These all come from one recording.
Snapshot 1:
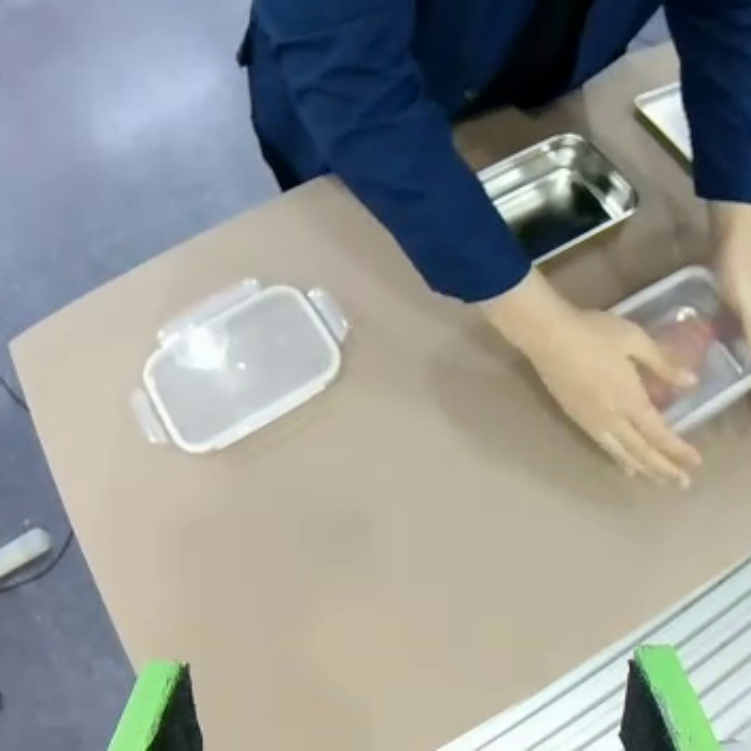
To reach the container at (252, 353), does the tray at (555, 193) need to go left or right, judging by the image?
left

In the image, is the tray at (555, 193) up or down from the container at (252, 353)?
up

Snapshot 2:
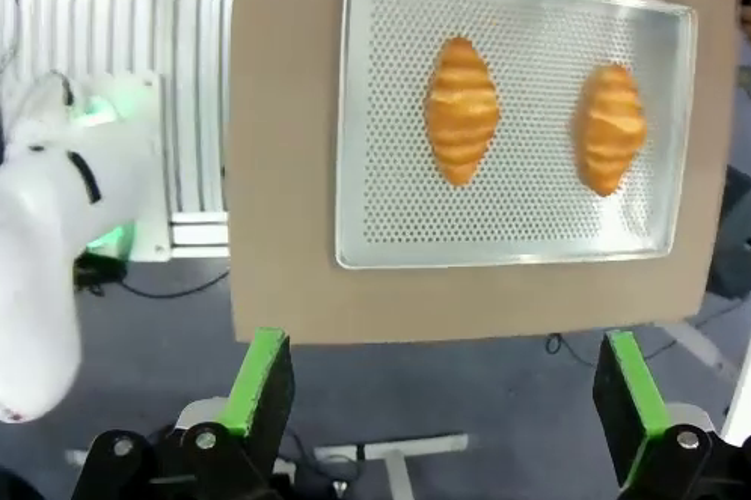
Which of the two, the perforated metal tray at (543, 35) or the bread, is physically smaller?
the bread

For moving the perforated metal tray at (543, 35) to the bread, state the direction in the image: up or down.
down

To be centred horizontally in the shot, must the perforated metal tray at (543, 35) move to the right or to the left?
left

